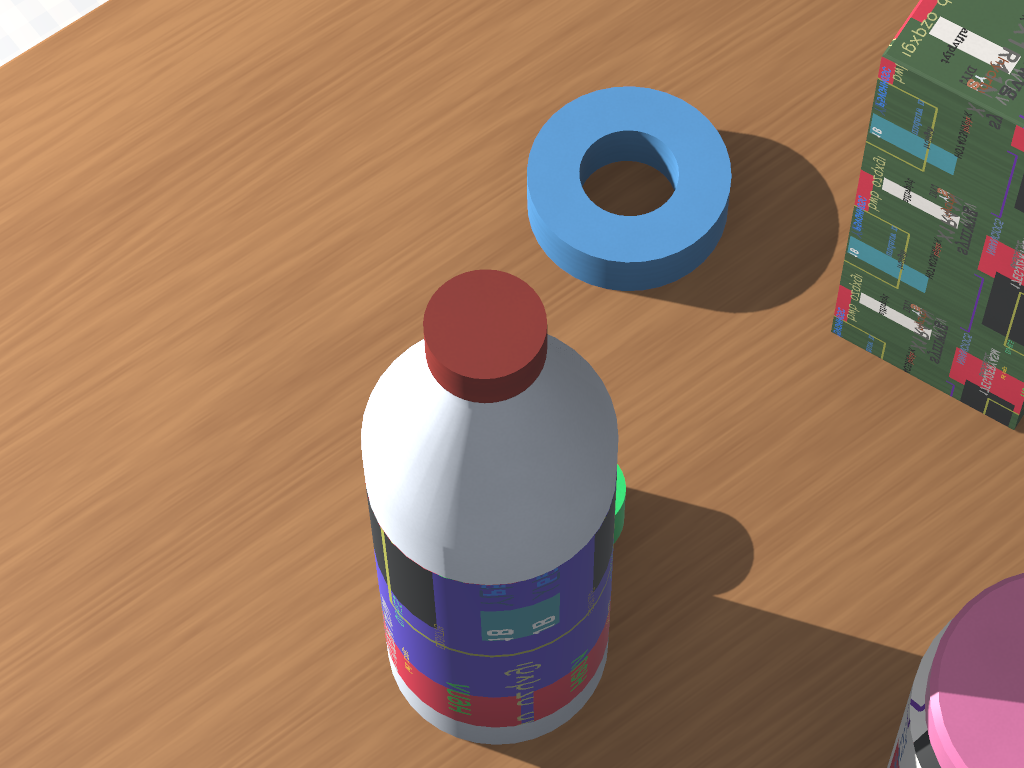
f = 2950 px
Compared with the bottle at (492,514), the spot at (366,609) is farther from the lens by 15.5 centimetres.
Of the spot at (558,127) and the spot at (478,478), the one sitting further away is the spot at (558,127).
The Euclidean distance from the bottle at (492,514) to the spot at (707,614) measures 17.0 centimetres.
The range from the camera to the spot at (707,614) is 89.8 centimetres.
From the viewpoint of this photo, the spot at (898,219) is 86.1 centimetres away.
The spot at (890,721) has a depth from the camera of 88.2 centimetres.
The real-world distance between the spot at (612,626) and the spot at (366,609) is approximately 7.5 centimetres.
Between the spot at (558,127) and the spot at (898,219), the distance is 14.0 centimetres.
